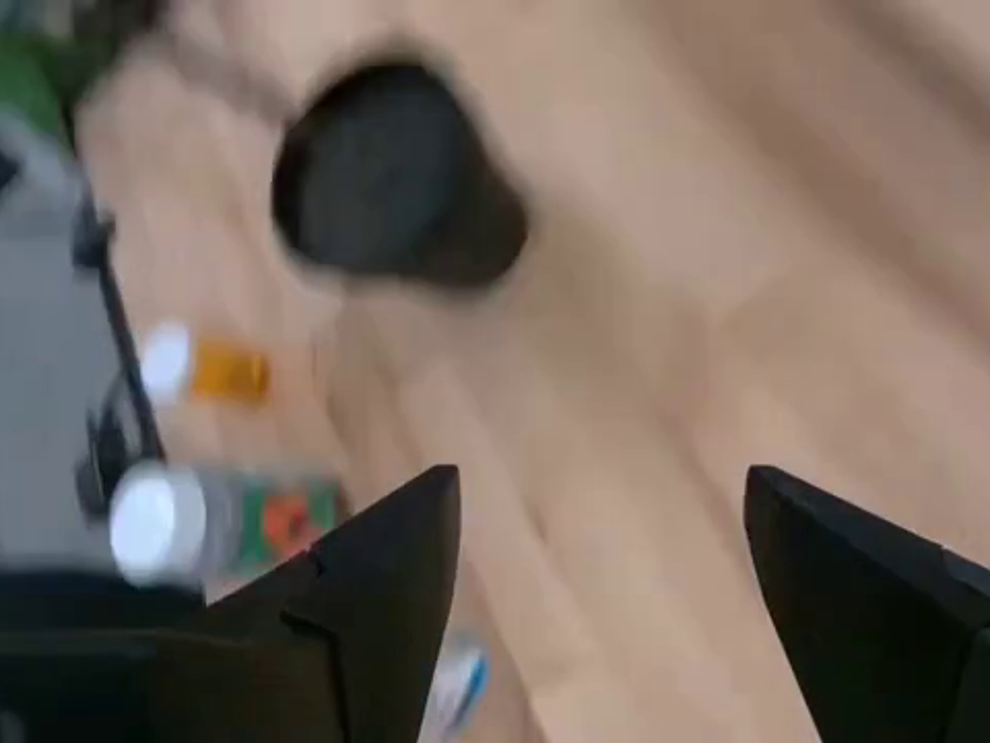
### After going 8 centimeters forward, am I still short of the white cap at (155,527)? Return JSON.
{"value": true}

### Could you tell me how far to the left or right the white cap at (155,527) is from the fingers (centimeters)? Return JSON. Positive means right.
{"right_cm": -20.0}

